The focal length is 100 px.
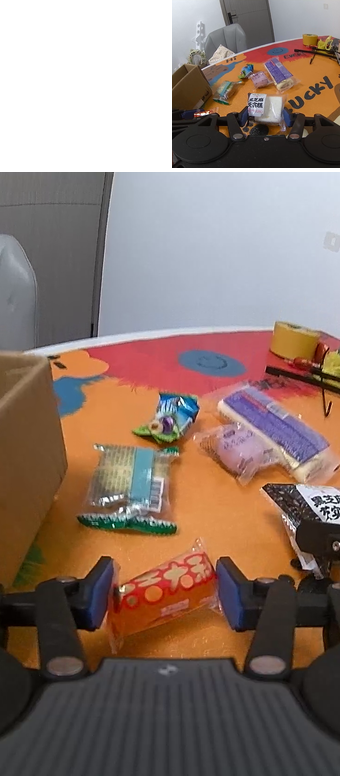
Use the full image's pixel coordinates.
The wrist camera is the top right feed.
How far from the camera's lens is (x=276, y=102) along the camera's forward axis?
0.135m

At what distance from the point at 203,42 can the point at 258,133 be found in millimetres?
1907

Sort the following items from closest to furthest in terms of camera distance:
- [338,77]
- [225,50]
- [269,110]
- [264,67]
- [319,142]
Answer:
[319,142]
[269,110]
[338,77]
[264,67]
[225,50]

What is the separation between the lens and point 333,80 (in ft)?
0.655

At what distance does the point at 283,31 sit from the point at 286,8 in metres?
0.430

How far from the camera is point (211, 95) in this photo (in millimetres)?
273

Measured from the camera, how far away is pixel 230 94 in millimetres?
240

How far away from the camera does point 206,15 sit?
1.272 meters

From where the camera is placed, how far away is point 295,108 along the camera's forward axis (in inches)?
6.95

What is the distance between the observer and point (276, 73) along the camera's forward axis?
23.5cm

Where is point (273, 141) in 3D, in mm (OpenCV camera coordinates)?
(10, 36, 52)

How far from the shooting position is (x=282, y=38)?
5.010ft

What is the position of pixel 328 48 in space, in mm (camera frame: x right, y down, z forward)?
(301, -152, 301)

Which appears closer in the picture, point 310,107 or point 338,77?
point 310,107

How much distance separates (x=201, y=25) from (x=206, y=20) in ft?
0.432

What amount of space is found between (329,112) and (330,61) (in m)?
0.224

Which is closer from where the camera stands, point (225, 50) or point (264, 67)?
point (264, 67)
